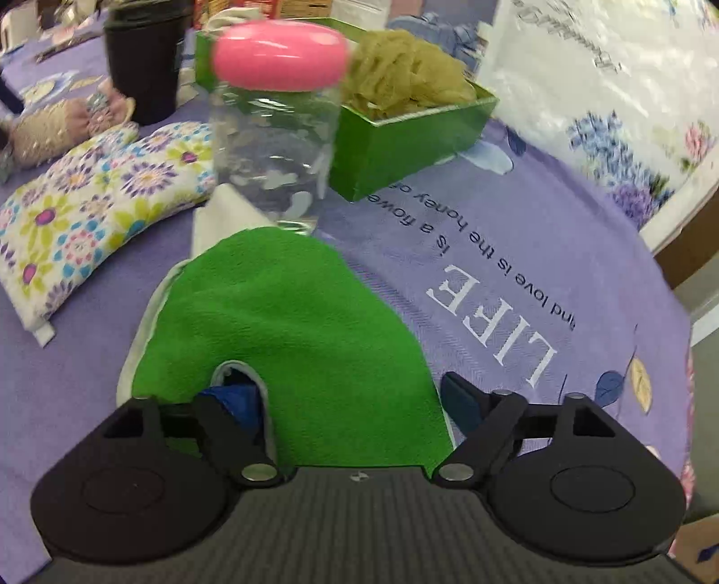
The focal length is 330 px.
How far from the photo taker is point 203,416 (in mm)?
74

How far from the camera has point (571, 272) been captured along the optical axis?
0.265m

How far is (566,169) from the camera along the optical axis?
1.154ft

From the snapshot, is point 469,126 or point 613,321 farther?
point 469,126

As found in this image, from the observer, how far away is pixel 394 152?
0.760ft

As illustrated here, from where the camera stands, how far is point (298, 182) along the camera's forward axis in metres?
0.161

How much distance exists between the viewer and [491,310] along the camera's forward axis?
21.7cm

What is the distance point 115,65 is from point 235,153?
194mm

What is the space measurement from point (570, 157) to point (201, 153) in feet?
1.370

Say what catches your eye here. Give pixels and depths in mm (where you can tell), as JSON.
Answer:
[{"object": "white flowered bag", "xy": [607, 81], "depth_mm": 257}, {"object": "green box", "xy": [405, 139], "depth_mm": 226}, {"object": "green mitt", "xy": [288, 333]}, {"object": "purple flowered tablecloth", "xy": [517, 252], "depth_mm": 259}, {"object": "olive mesh sponge", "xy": [405, 68]}, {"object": "pink lid", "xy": [281, 58], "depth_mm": 108}]

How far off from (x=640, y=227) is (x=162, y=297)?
0.525 m

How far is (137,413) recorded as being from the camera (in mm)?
71

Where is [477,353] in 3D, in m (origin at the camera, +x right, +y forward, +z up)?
(0.072, 0.194, -0.037)

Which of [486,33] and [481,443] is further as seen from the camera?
[486,33]

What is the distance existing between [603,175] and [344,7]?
18.74 inches

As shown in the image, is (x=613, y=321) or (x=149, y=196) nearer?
(x=149, y=196)

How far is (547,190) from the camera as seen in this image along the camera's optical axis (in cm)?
33.1

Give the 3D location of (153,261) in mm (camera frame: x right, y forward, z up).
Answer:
(-121, 170, 19)
